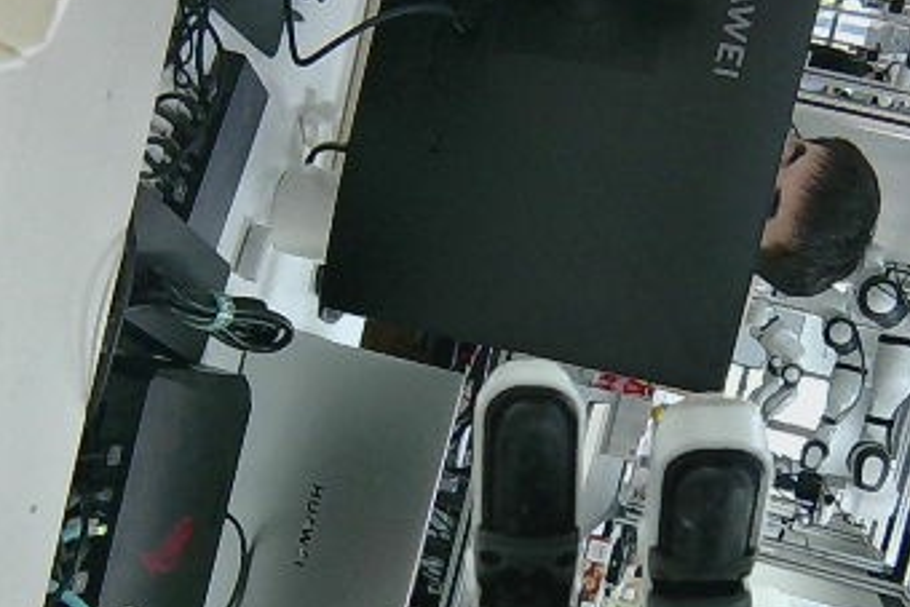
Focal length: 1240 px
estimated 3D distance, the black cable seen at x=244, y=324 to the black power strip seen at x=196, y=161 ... 0.127 m.
